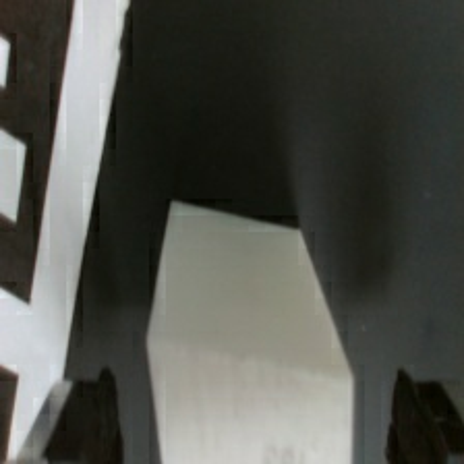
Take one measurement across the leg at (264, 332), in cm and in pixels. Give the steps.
Physical size ≈ 3.5 cm
Edges: (148, 332), (336, 332)
Apparent size = 336 - 148 = 188 px
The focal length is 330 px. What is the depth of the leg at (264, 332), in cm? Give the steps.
Distance = focal length * physical size / apparent size = 330 * 3.5 / 188 = 6.1 cm
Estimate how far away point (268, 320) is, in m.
0.06
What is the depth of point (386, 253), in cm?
9.5
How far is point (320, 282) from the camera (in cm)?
9.6
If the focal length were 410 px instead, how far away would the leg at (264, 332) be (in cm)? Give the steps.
Distance = focal length * physical size / apparent size = 410 * 3.5 / 188 = 7.6 cm
